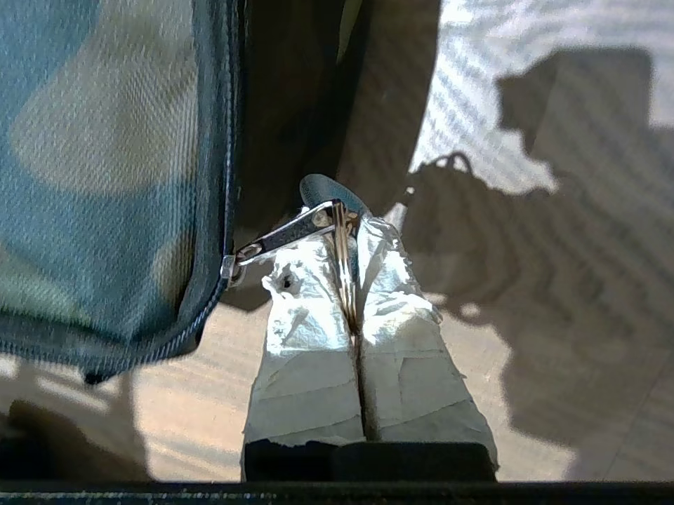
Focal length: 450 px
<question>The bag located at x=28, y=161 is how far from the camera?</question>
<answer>Looks like 10.2 centimeters.</answer>
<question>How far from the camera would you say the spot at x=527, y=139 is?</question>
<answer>The spot at x=527, y=139 sits about 23.1 centimeters away.</answer>
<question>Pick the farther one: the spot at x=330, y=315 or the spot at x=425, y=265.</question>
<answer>The spot at x=425, y=265 lies farther out.</answer>
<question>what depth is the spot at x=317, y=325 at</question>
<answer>8.5 centimeters.</answer>
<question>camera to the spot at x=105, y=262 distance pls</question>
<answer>Roughly 11.0 centimeters.</answer>
